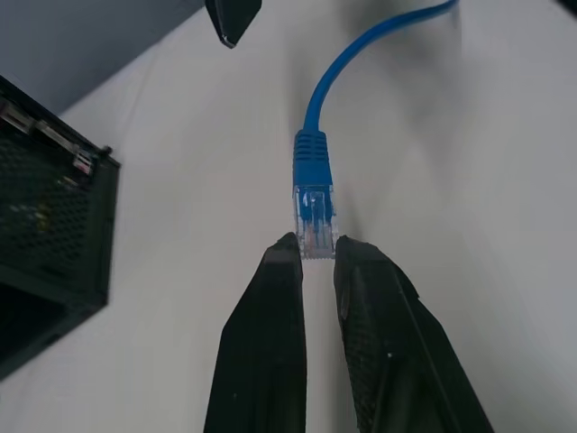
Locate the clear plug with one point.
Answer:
(313, 212)

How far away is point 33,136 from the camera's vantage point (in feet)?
0.935

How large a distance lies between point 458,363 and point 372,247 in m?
0.033

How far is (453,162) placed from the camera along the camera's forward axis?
0.547 ft

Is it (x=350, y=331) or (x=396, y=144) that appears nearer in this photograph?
(x=350, y=331)

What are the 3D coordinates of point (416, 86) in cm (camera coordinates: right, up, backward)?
(7.3, 7.6, -20.1)

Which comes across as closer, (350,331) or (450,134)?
(350,331)

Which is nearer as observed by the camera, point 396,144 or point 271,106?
point 396,144

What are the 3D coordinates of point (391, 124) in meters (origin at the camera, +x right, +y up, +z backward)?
(0.057, 0.052, -0.197)

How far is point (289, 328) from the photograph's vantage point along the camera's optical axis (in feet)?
0.209

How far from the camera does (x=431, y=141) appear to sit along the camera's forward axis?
0.179 metres

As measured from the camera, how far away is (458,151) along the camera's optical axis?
169 mm

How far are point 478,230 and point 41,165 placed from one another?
1.006 feet

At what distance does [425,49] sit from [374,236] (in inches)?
4.94

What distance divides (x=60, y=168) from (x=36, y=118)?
0.051 meters

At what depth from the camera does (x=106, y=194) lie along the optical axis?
0.322 meters

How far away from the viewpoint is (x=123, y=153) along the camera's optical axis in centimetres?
38.1

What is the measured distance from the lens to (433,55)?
0.205 metres
